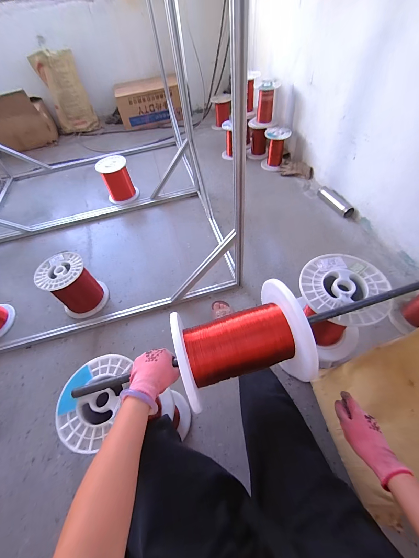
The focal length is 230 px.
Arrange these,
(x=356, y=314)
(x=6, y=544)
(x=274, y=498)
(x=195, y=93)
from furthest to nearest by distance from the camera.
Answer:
(x=195, y=93) > (x=6, y=544) > (x=356, y=314) > (x=274, y=498)

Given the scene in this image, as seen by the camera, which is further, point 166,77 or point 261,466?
point 166,77

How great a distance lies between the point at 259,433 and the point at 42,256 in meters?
1.410

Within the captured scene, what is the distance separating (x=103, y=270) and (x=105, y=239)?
0.255 m

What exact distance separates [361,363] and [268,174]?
1.411 metres

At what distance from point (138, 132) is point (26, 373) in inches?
81.72

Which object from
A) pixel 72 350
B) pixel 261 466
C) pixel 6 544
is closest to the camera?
pixel 261 466

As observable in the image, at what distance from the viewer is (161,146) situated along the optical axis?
6.291 feet

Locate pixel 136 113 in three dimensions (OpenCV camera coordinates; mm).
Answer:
(-680, -1534, 2179)

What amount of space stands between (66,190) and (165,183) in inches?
30.63

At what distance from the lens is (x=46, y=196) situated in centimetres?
167.7

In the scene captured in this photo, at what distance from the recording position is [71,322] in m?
1.063

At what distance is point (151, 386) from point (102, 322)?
76.4 centimetres

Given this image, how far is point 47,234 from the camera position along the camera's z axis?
4.799ft

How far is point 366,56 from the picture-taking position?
0.989 metres

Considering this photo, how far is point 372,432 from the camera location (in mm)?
426

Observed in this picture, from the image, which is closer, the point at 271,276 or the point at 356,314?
the point at 356,314

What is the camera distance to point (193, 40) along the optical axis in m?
1.805

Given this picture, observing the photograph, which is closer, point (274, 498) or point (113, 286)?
point (274, 498)

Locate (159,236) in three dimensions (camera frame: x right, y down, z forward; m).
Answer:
(-0.291, -0.249, 1.367)

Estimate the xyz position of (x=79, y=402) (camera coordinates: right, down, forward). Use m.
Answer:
(-0.252, 0.240, 0.456)

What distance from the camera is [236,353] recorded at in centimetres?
43.6

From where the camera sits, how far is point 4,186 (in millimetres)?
1824
